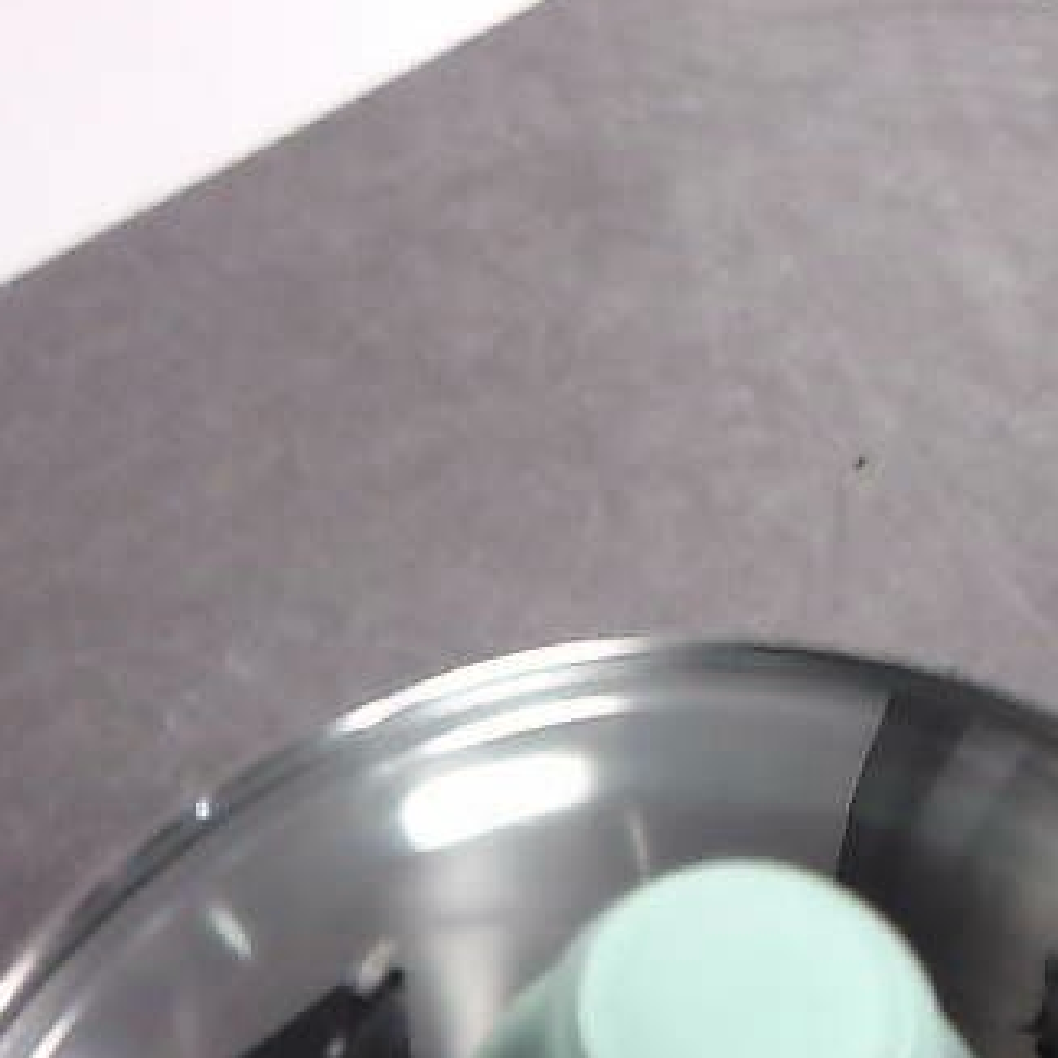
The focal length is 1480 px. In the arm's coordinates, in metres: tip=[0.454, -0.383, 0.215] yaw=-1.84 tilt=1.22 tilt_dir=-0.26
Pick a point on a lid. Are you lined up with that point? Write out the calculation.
Lid: pixel (475, 811)
Spot straight below the gripper: (738, 1004)
Error right in the picture ~ -0.033 m
Error up in the picture ~ 0.051 m
Picture right, in the arm's axes = (cos(yaw), sin(yaw)) = (cos(-1.84), sin(-1.84)) = (-0.266, -0.964)
Picture up, in the arm's axes = (-sin(yaw), cos(yaw)) = (0.964, -0.266)
Move = error right * picture right + error up * picture up = -0.033 * (-0.266, -0.964) + 0.051 * (0.964, -0.266) = (0.058, 0.018) m
Goal = tip + move = (0.454, -0.383) + (0.058, 0.018) = (0.512, -0.365) m
Distance to move = sqrt(0.058**2 + 0.018**2) = 0.061 m
Lined up (within 0.02 m)? 0.061 >= 0.02, so no
